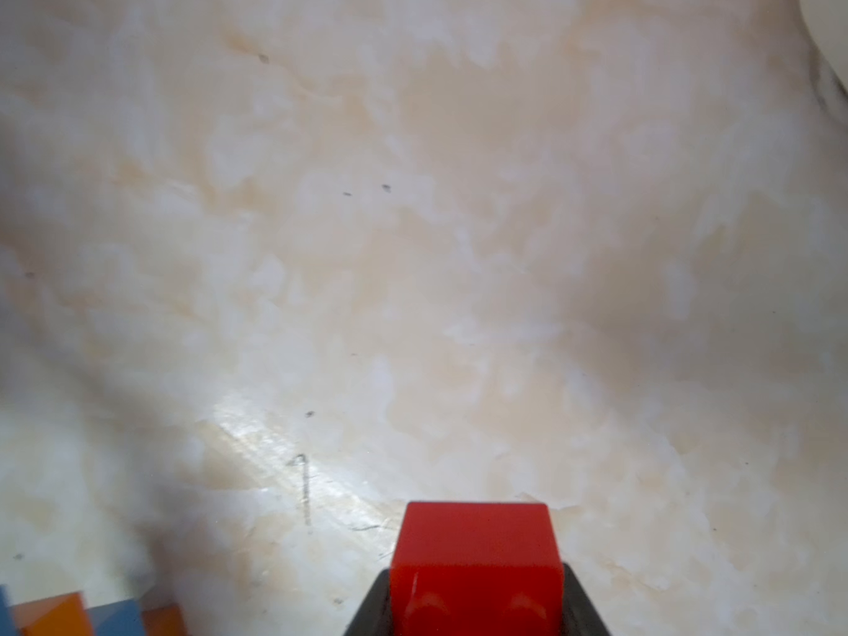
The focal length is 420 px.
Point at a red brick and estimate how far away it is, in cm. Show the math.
Position in the image: (475, 562)
Edge pixels: (393, 612), (561, 615)
Size in the image = √((561 - 393)² + (615 - 612)²) = 168 px
Physical size ≈ 3.2 cm
Distance = focal length · physical size / size in the image = 420 · 3.2 / 168 = 8.0 cm
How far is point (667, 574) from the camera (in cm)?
18.9
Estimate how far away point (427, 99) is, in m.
0.179
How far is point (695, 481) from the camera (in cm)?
18.6
